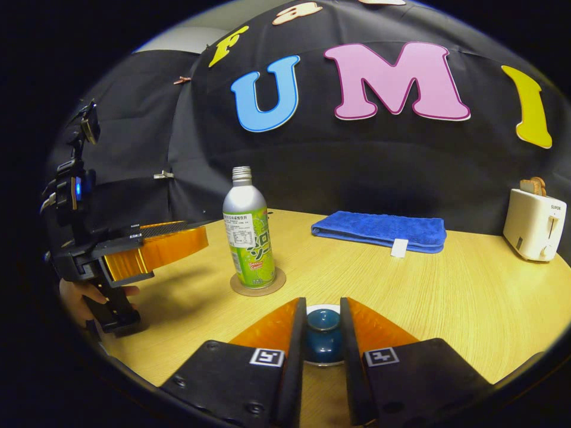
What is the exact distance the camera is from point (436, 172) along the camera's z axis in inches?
15.07

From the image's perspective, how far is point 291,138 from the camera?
63.9 cm

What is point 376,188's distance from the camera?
527 millimetres

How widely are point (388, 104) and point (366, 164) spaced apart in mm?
221

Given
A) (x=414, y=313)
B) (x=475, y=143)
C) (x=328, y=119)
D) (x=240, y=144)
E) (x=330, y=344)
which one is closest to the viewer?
(x=330, y=344)

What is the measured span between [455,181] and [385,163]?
8.51 inches

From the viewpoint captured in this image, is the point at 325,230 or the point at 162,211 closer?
the point at 325,230

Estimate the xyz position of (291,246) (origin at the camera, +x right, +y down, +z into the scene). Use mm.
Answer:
(14, 90, 464)

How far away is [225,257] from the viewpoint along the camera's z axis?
434 millimetres

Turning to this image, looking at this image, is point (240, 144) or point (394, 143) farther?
point (240, 144)

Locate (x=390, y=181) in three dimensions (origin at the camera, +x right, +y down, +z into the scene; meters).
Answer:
(0.299, -0.111, 0.487)

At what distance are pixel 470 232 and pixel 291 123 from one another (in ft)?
2.36

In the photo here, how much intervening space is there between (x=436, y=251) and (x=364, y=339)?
1.237ft

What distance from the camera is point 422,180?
42.1cm

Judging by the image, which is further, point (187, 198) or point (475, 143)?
point (187, 198)

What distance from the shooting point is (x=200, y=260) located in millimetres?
422

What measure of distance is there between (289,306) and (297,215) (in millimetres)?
606

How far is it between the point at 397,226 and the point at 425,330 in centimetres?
36.4

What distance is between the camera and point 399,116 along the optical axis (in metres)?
0.38

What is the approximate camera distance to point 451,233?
385 mm

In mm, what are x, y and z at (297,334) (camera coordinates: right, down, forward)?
(3, 75, 86)

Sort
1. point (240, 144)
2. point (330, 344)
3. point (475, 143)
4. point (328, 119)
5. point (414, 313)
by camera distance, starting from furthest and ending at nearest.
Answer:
point (240, 144), point (328, 119), point (475, 143), point (414, 313), point (330, 344)

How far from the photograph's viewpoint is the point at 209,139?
981 millimetres
